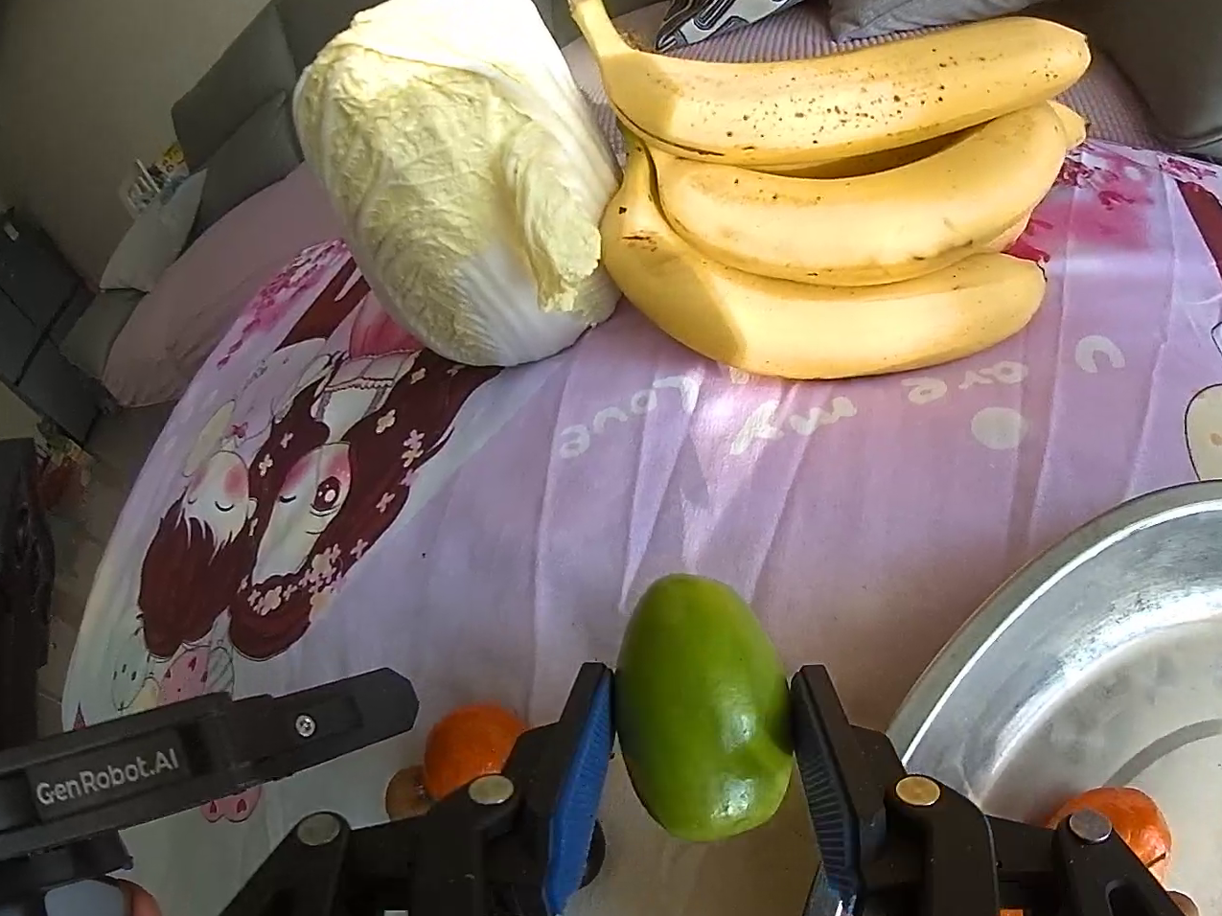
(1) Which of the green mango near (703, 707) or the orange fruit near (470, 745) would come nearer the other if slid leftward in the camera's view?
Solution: The green mango
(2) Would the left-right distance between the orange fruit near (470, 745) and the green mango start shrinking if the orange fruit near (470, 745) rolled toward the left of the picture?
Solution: No
